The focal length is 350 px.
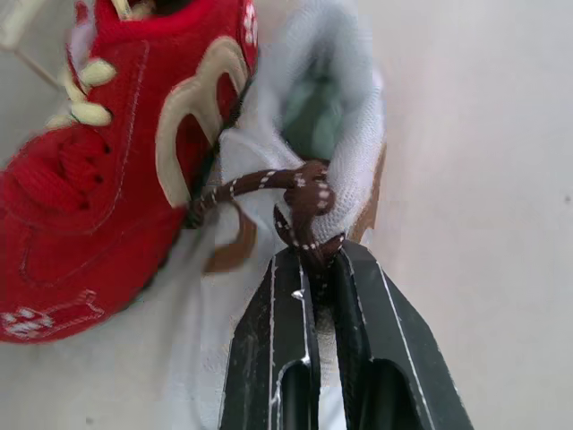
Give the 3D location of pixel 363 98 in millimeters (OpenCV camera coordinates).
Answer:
(22, -34, 100)

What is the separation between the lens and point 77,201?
4.30 inches

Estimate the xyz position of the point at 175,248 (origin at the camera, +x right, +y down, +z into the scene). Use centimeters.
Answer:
(-4.8, 1.4, 15.0)

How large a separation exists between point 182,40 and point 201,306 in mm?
98

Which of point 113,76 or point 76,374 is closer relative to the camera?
point 113,76

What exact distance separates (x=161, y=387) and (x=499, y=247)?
0.501 ft

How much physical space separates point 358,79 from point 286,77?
0.071ft

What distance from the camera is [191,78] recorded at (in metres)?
0.12

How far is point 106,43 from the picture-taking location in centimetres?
9.9

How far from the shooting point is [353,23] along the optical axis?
99 millimetres

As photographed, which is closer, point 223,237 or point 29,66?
point 223,237

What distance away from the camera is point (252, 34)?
0.487 ft

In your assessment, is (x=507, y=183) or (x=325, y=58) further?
(x=507, y=183)

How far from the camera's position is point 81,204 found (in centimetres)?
11.0

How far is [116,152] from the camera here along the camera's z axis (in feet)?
0.35

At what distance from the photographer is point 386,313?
0.07 m

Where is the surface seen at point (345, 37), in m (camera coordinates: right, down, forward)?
(0.017, -0.052, 0.100)

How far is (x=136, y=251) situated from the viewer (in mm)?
128

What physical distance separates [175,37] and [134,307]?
10.5 centimetres

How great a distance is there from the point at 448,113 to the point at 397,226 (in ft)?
0.20

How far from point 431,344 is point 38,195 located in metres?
0.11
